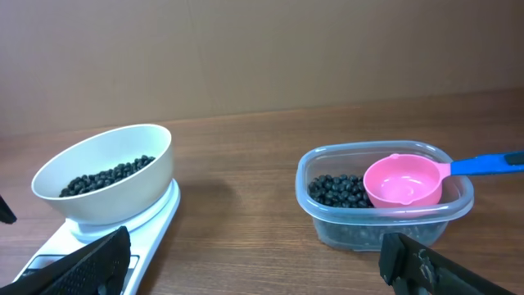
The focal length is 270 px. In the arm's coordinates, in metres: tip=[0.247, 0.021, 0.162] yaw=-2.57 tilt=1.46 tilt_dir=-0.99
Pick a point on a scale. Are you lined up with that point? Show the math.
Scale: at (148, 224)
Going straight down, the gripper lands: below the image
Offset right in the image ~ -0.163 m
Offset up in the image ~ 0.168 m
Image right, in the arm's axes = (cos(yaw), sin(yaw)) = (cos(-2.57), sin(-2.57)) = (-0.841, -0.541)
Image up, in the arm's axes = (-sin(yaw), cos(yaw)) = (0.541, -0.841)
Move = offset right * image right + offset up * image up = -0.163 * (-0.841, -0.541) + 0.168 * (0.541, -0.841) = (0.228, -0.053) m
New position = tip + move = (0.247, 0.021) + (0.228, -0.053) = (0.475, -0.032) m
Distance to move = sqrt(0.228**2 + (-0.053)**2) = 0.234 m
Lined up (within 0.02 m)? 0.234 >= 0.02, so no
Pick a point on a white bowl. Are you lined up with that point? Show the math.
White bowl: at (108, 205)
Going straight down, the gripper lands: below the image
Offset right in the image ~ -0.179 m
Offset up in the image ~ 0.147 m
Image right, in the arm's axes = (cos(yaw), sin(yaw)) = (cos(-2.57), sin(-2.57)) = (-0.841, -0.541)
Image up, in the arm's axes = (-sin(yaw), cos(yaw)) = (0.541, -0.841)
Move = offset right * image right + offset up * image up = -0.179 * (-0.841, -0.541) + 0.147 * (0.541, -0.841) = (0.230, -0.027) m
New position = tip + move = (0.247, 0.021) + (0.230, -0.027) = (0.477, -0.006) m
Distance to move = sqrt(0.230**2 + (-0.027)**2) = 0.232 m
Lined up (within 0.02 m)? 0.232 >= 0.02, so no
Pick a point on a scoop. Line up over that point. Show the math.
Scoop: at (404, 176)
Going straight down, the gripper lands: below the image
Offset right in the image ~ 0.145 m
Offset up in the image ~ 0.174 m
Image right, in the arm's axes = (cos(yaw), sin(yaw)) = (cos(-2.57), sin(-2.57)) = (-0.841, -0.541)
Image up, in the arm's axes = (-sin(yaw), cos(yaw)) = (0.541, -0.841)
Move = offset right * image right + offset up * image up = 0.145 * (-0.841, -0.541) + 0.174 * (0.541, -0.841) = (-0.028, -0.225) m
New position = tip + move = (0.247, 0.021) + (-0.028, -0.225) = (0.219, -0.204) m
Distance to move = sqrt((-0.028)**2 + (-0.225)**2) = 0.227 m
Lined up already (within 0.02 m)? 0.227 >= 0.02, so no
